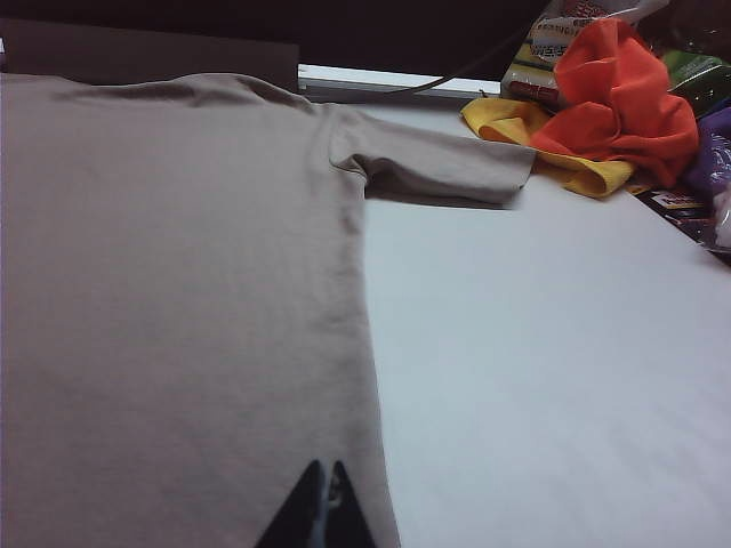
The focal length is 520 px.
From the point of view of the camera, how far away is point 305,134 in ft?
1.922

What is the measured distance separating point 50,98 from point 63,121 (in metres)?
0.075

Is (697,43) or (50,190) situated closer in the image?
(50,190)

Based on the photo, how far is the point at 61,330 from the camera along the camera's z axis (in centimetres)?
29.5

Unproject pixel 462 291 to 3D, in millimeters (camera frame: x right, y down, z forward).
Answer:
(64, 14, 372)

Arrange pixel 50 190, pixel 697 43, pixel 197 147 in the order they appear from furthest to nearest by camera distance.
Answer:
1. pixel 697 43
2. pixel 197 147
3. pixel 50 190

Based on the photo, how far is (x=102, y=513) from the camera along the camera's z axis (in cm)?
21.0

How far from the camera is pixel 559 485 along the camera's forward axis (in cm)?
25.0

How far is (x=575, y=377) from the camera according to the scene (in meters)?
0.313

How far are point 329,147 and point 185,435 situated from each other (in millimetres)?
378

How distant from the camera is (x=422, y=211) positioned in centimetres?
46.5

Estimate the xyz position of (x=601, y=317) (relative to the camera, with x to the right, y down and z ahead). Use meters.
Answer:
(0.161, 0.032, 0.366)

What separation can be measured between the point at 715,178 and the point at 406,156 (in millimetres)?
311

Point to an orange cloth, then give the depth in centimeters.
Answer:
(611,97), 57.8 centimeters

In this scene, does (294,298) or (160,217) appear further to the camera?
(160,217)

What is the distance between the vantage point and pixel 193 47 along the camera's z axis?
0.672m

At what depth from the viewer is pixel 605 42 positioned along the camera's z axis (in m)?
0.594

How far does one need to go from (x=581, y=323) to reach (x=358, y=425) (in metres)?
0.183
